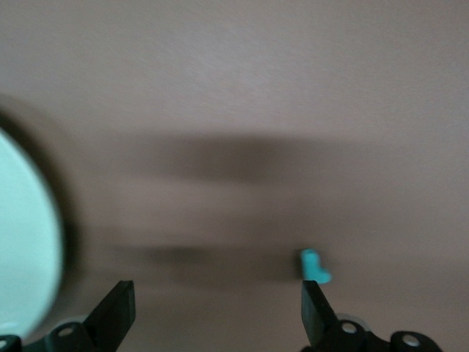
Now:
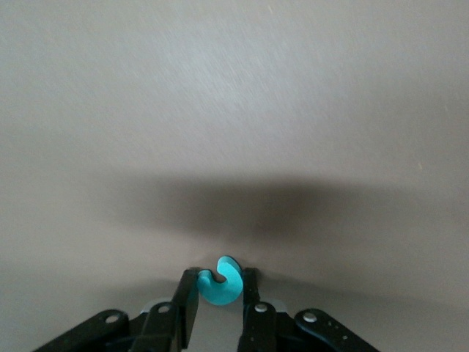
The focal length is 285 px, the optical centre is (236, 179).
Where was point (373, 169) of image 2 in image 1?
[444, 322]
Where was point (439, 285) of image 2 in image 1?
out of view
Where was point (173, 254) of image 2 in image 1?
out of view
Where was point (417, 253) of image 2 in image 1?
out of view
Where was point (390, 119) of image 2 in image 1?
[456, 292]
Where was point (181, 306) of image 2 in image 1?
on the gripper
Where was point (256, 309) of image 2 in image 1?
on the gripper
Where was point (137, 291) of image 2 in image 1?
out of view
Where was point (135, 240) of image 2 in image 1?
out of view
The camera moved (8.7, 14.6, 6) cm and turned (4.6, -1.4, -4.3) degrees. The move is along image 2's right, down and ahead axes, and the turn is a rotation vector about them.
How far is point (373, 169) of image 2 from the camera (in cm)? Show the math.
In image 1: (444, 322)
Lens distortion: small
Corrected for the turn = (444, 322) rotated by (-4.6, 1.4, 4.3) degrees = (452, 372)
Disparity in y = 372 − 169 = 203 px
Pixels from centre = 372 − 179 = 193 px
Depth = (focal length × move down − pixels from centre × move ahead) / disparity = (285 × 14.6 − 193 × 6) / 203 = (4161 − 1158) / 203 = 3003 / 203 = 14.8 cm
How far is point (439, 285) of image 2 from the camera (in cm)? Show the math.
In image 1: out of view, so can't triangulate
Depth by eye ≈ 15.4 cm
